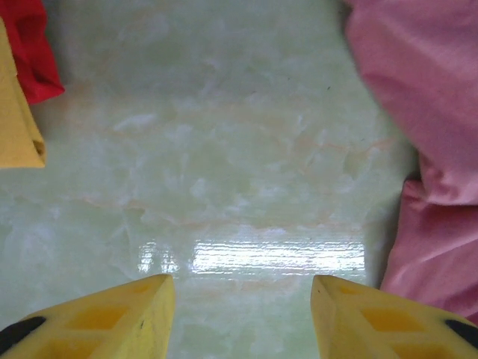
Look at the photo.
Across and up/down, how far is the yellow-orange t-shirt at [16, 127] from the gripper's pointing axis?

left: 121 mm; up: 21 mm

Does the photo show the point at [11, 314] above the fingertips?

no

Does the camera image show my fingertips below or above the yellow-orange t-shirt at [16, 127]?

below

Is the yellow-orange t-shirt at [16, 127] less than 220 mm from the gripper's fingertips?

yes

